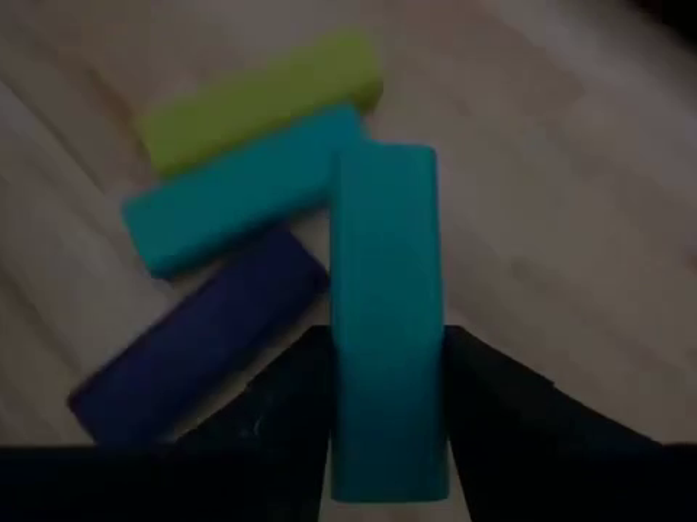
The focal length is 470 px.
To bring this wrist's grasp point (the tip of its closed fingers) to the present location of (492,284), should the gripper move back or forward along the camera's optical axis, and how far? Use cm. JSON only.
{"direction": "forward", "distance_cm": 4.0}

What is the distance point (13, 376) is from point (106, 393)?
38 millimetres

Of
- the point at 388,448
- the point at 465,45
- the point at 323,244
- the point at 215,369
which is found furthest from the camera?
the point at 465,45

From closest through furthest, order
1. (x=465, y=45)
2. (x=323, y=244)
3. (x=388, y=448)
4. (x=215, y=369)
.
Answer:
(x=388, y=448)
(x=215, y=369)
(x=323, y=244)
(x=465, y=45)

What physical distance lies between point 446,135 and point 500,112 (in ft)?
0.069

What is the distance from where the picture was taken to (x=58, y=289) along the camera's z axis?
145mm

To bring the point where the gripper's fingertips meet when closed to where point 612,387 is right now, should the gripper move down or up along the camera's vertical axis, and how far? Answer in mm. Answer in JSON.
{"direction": "down", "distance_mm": 19}

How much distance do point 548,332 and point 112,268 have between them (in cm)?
13.8

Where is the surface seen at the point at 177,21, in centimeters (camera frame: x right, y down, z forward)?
(-6.2, -8.7, 16.9)

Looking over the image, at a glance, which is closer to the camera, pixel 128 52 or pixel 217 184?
pixel 217 184

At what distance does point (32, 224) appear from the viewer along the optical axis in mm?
150

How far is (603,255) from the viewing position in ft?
0.498

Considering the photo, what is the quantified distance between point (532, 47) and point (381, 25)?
0.055 meters

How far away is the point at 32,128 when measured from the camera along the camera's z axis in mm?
157

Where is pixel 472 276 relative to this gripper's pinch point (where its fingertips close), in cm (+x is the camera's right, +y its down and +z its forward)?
(3.0, -1.5, 4.0)

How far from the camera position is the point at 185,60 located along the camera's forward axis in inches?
6.50

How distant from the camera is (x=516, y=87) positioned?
166 mm

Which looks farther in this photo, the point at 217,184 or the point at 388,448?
the point at 217,184

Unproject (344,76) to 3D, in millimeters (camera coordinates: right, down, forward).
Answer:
(-1, -59, 149)

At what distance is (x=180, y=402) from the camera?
0.410 feet

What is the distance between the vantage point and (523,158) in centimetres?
15.9

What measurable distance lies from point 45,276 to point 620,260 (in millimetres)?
183

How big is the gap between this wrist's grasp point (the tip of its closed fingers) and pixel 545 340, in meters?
0.063

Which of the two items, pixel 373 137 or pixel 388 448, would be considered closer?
pixel 388 448

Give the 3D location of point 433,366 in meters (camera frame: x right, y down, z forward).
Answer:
(0.017, 0.022, 0.096)

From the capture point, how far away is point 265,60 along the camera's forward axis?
0.166 metres

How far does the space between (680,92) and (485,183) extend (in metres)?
0.080
